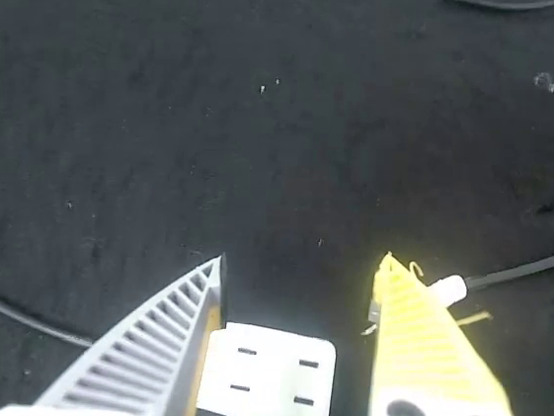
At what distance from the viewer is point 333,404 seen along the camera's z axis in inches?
6.57

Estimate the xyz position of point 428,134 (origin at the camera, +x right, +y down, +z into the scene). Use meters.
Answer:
(0.073, -0.035, 0.219)

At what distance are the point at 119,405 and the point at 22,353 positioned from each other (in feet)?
0.36

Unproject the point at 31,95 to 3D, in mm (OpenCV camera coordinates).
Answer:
(-113, -52, 205)

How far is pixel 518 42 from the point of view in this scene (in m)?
0.25

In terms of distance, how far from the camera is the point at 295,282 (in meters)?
0.18

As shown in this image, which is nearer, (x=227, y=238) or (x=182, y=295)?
(x=182, y=295)

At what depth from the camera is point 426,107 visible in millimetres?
226

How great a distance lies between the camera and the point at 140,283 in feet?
0.58

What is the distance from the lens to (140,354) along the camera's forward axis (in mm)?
88

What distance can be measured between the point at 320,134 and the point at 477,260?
89 mm

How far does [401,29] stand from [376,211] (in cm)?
11.1

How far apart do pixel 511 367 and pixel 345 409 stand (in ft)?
0.22

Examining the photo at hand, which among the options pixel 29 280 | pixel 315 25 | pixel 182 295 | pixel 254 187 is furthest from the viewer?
pixel 315 25

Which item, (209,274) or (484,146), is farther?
(484,146)

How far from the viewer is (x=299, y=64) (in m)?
0.23

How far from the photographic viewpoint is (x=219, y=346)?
0.507ft

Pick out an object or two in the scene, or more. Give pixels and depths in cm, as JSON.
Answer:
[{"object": "white outlet block", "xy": [270, 376], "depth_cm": 15.0}]
